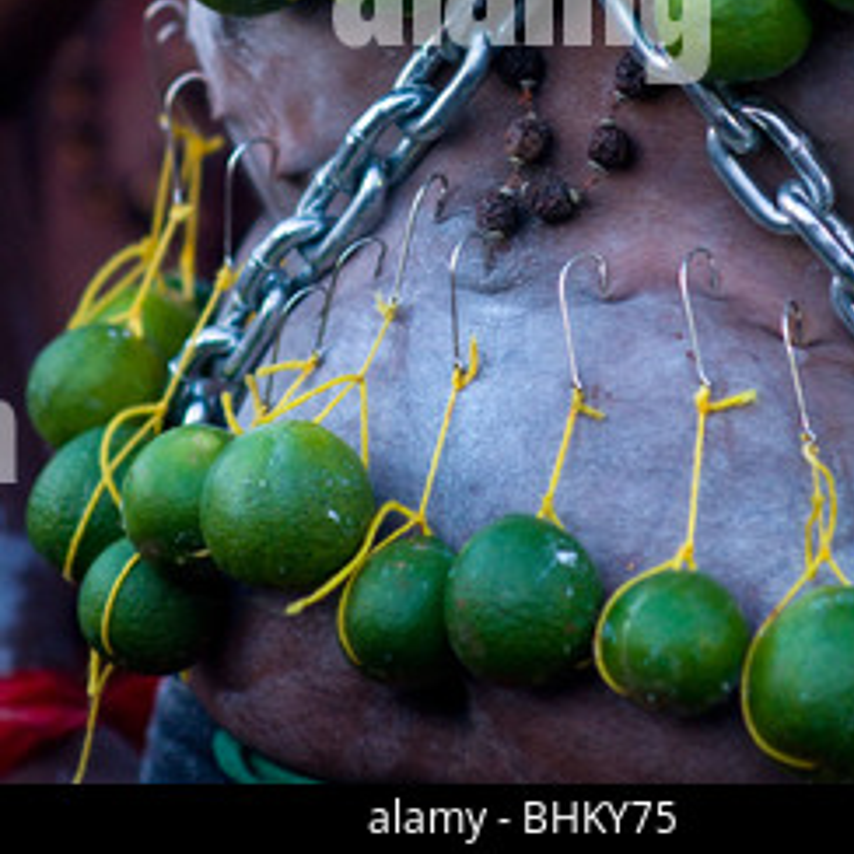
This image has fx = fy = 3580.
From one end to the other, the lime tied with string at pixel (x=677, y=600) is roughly 11.5 centimeters.
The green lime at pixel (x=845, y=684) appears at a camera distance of 89.2 centimeters.
